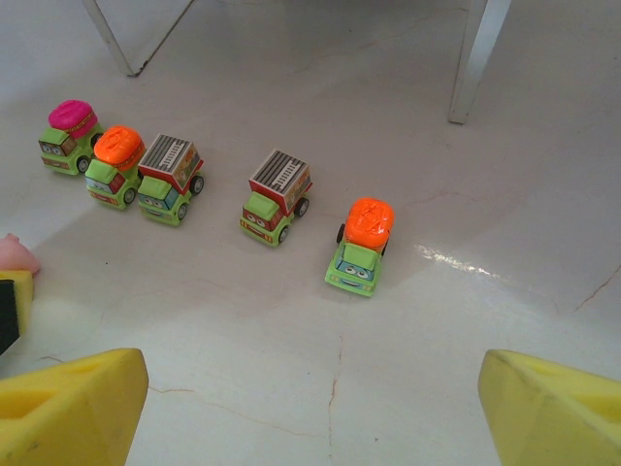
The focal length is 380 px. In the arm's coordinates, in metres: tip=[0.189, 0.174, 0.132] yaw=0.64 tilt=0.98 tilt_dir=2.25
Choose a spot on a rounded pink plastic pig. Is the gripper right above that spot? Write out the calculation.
Rounded pink plastic pig: pixel (16, 257)
Going straight down, the gripper lands at: (326, 411)
Gap right in the image ≈ -0.188 m
Gap up in the image ≈ 0.082 m
Image right, in the arm's axes = (cos(yaw), sin(yaw)) = (cos(0.64), sin(0.64)) = (0.802, 0.597)
Image up, in the arm's axes = (-sin(yaw), cos(yaw)) = (-0.597, 0.802)
Move = gap right · image right + gap up · image up = -0.188 · (0.802, 0.597) + 0.082 · (-0.597, 0.802) = (-0.200, -0.046) m
New position = tip + move = (0.189, 0.174) + (-0.200, -0.046) = (-0.011, 0.128) m
Distance to move = √((-0.200)² + (-0.046)²) = 0.205 m
Lined up (within 0.02 m)? 0.205 ≥ 0.02, so no
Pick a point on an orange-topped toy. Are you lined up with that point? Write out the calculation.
Orange-topped toy: pixel (363, 237)
Going straight down, the gripper lands at: (326, 411)
Gap right in the image ≈ 0.022 m
Gap up in the image ≈ 0.085 m
Image right, in the arm's axes = (cos(yaw), sin(yaw)) = (cos(0.64), sin(0.64)) = (0.802, 0.597)
Image up, in the arm's axes = (-sin(yaw), cos(yaw)) = (-0.597, 0.802)
Move = gap right · image right + gap up · image up = 0.022 · (0.802, 0.597) + 0.085 · (-0.597, 0.802) = (-0.033, 0.081) m
New position = tip + move = (0.189, 0.174) + (-0.033, 0.081) = (0.156, 0.255) m
Distance to move = √((-0.033)² + 0.081²) = 0.087 m
Lined up (within 0.02 m)? 0.087 ≥ 0.02, so no
